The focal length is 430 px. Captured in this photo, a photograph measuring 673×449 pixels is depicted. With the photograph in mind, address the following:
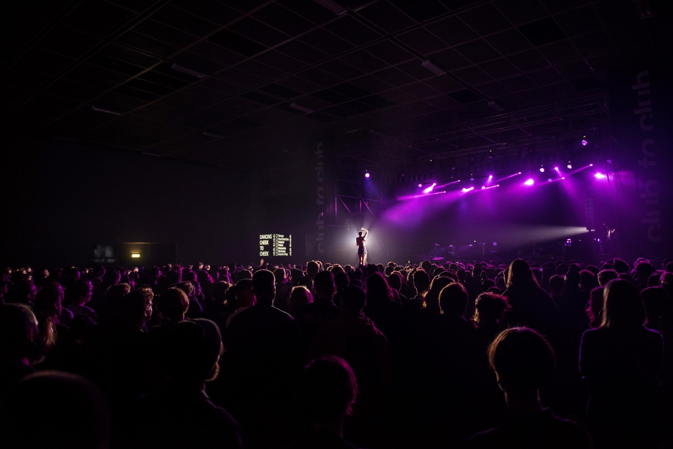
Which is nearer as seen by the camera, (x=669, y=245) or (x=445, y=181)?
(x=669, y=245)

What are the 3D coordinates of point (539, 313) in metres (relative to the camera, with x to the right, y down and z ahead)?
(1.87, 0.82, 3.94)

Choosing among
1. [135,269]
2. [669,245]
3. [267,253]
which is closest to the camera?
[669,245]

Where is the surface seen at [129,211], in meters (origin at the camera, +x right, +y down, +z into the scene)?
(-7.98, -0.52, 16.53)

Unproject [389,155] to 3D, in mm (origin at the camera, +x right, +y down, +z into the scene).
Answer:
(2178, -2841, 17734)

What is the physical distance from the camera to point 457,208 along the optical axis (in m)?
22.7

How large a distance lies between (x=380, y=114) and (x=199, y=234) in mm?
10414

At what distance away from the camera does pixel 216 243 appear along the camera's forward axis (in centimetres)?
1941

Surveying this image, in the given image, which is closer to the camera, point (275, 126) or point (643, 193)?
point (643, 193)

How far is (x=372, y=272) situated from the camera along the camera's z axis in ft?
24.6

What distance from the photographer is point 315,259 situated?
14.8 metres

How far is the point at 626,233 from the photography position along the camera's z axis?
29.2 feet

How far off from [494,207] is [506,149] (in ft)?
19.0

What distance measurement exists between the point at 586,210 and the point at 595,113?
276 inches

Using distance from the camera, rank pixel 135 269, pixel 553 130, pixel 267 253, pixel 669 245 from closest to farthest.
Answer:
pixel 669 245, pixel 135 269, pixel 553 130, pixel 267 253

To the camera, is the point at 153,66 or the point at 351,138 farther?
the point at 351,138

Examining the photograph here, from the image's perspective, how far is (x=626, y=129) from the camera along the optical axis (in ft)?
29.2

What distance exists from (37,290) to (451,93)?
945 cm

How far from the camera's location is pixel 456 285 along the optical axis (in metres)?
2.95

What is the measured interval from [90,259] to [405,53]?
13.1m

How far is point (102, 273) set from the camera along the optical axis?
8.98 metres

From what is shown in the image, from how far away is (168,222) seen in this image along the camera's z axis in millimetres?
17703

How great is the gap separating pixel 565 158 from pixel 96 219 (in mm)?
16468
